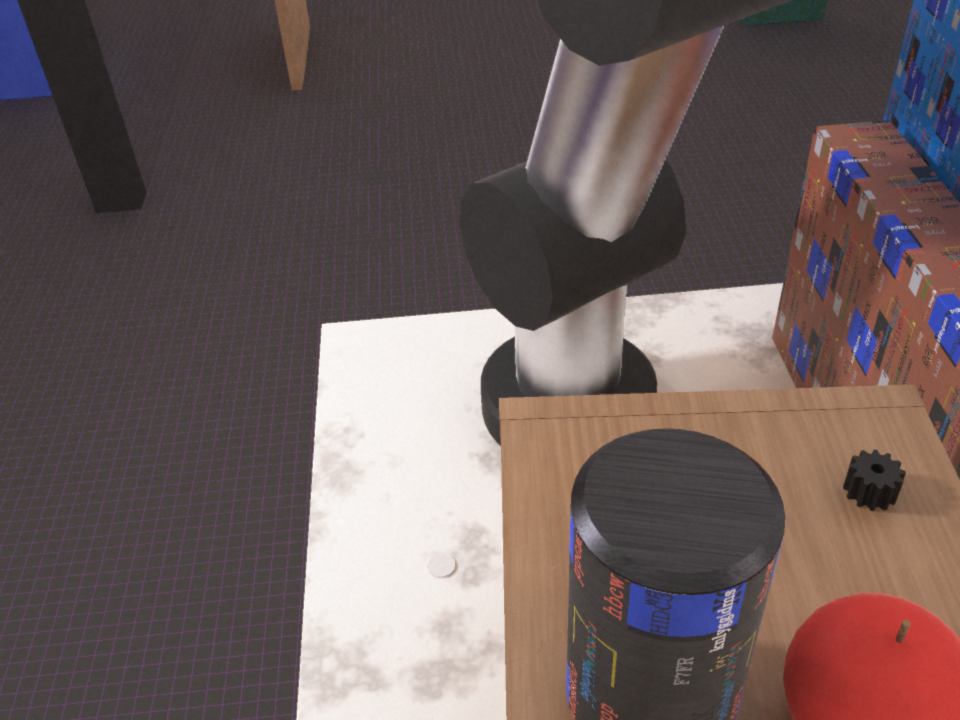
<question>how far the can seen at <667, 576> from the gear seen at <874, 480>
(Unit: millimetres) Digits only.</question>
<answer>201</answer>
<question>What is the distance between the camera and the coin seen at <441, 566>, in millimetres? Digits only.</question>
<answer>657</answer>
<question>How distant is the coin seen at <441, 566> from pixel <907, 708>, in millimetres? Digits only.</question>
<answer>381</answer>
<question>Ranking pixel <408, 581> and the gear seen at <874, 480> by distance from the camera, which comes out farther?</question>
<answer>pixel <408, 581></answer>
